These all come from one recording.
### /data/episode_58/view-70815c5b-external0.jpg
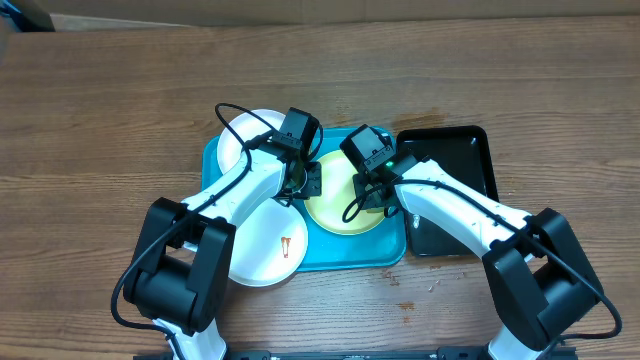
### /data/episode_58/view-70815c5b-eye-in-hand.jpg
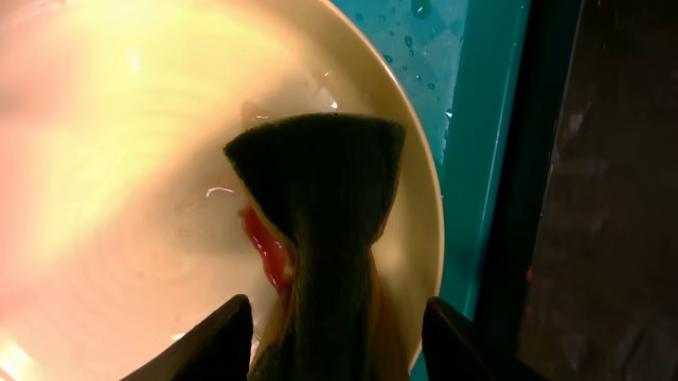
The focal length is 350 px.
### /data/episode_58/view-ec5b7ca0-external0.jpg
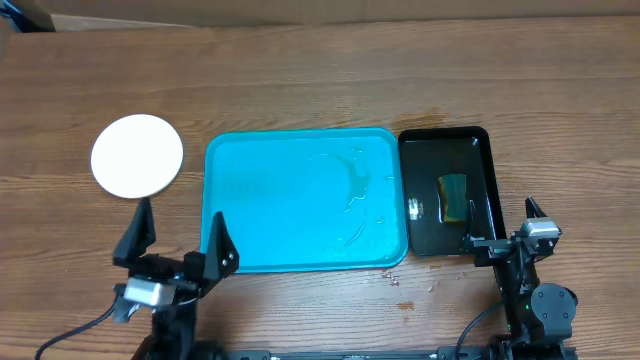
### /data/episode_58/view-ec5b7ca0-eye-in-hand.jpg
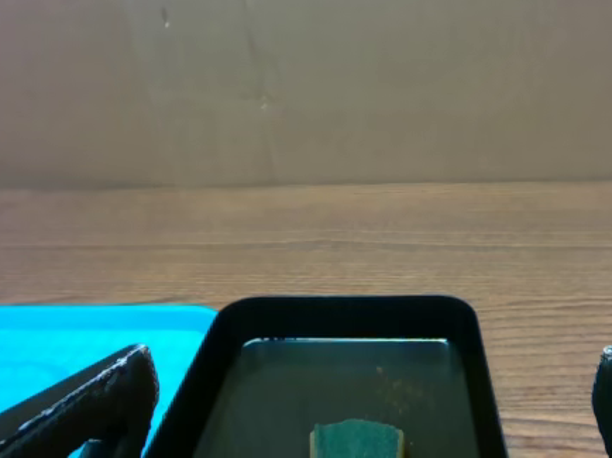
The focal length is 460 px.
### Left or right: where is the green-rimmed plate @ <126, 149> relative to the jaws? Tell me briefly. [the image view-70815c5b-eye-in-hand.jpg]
Easy: left.

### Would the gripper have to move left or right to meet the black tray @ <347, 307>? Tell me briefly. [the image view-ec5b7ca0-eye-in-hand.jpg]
left

